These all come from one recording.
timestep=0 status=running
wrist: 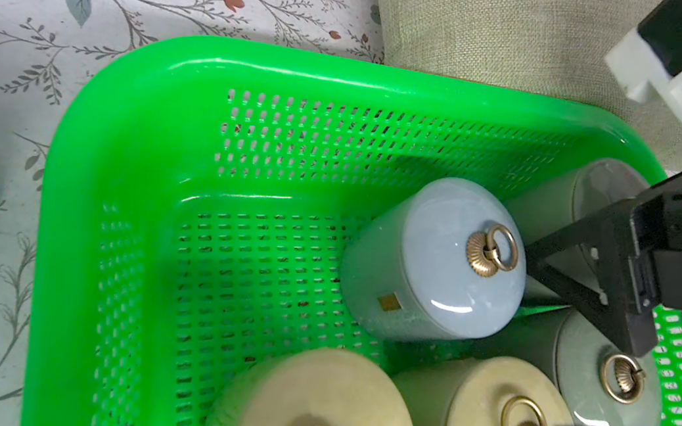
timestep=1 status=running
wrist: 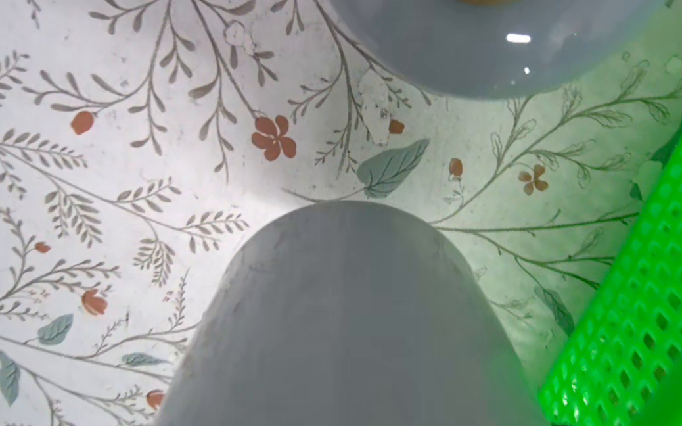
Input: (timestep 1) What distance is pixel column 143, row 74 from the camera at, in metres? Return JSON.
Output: {"estimate_m": 0.178}
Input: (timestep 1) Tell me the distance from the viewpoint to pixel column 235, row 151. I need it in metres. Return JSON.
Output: {"estimate_m": 0.184}
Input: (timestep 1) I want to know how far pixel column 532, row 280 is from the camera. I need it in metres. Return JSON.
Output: {"estimate_m": 0.191}
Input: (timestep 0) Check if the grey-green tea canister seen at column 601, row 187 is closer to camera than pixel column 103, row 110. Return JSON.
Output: {"estimate": false}
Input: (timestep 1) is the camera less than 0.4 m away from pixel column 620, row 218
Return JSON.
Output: {"estimate": true}
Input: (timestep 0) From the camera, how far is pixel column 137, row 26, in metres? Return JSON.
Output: {"estimate_m": 0.289}
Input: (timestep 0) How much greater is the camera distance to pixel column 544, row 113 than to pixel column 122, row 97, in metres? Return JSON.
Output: {"estimate_m": 0.089}
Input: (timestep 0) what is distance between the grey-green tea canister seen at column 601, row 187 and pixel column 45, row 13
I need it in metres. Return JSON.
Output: {"estimate_m": 0.340}
